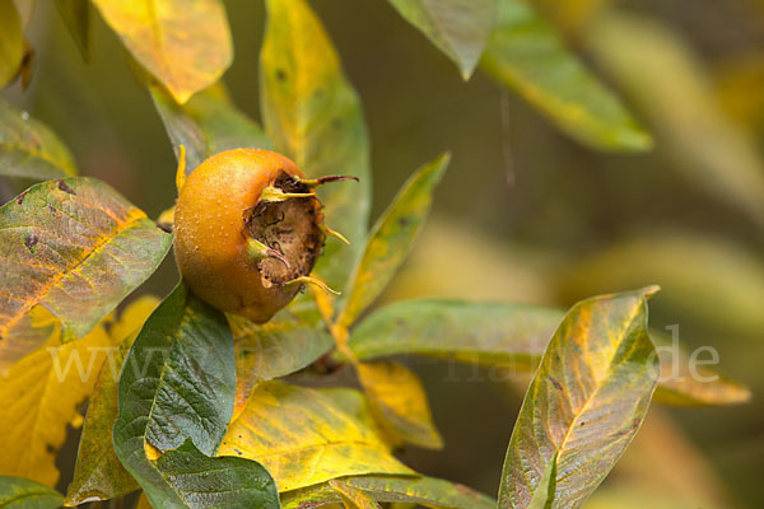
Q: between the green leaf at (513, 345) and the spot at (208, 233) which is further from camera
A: the green leaf at (513, 345)
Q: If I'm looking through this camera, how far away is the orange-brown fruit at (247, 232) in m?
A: 0.244 meters
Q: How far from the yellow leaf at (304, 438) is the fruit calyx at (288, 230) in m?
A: 0.041 meters
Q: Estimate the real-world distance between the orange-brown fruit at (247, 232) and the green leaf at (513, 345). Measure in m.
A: 0.085 meters
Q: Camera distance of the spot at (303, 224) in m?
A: 0.259 meters
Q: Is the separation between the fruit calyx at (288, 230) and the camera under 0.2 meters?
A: nope
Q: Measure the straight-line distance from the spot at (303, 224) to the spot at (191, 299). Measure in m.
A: 0.027 meters
